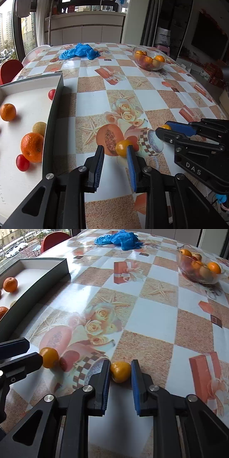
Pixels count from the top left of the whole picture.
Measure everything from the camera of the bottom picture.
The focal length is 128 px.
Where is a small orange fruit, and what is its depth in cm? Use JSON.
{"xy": [120, 371], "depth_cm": 10.9}
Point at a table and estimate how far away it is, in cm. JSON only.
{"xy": [165, 323], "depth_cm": 16.1}
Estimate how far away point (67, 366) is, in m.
0.127
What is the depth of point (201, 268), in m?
0.187
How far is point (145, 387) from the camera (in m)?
0.080
